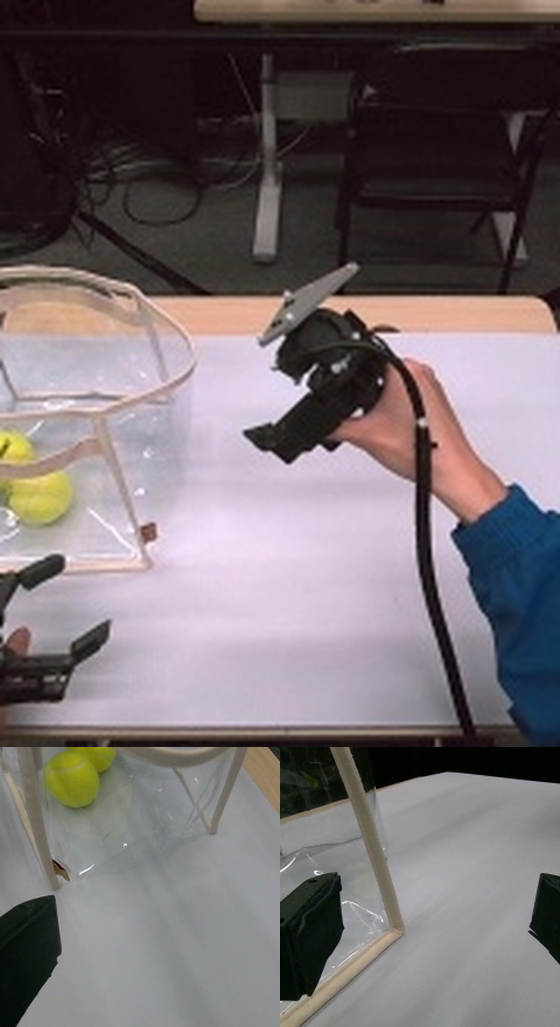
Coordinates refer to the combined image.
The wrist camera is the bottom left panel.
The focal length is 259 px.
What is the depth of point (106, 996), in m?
0.269
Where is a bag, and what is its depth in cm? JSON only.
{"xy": [137, 823], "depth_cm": 36.1}
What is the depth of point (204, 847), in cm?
35.6
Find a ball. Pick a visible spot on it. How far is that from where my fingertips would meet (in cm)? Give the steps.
Where the fingertips would meet: at (182, 904), depth ≈ 11.2 cm
Ball: at (71, 779), depth ≈ 30.9 cm
Forward = object depth - fingertip depth = 30.9 - 11.2 = 19.7 cm
Right of the fingertips ≈ -11.8 cm
Down from the fingertips ≈ -13.8 cm
Total distance = √(forward² + right² + down²) = √(19.7² + (-11.8)² + (-13.8)²) = 26.8 cm
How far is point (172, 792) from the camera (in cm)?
38.9
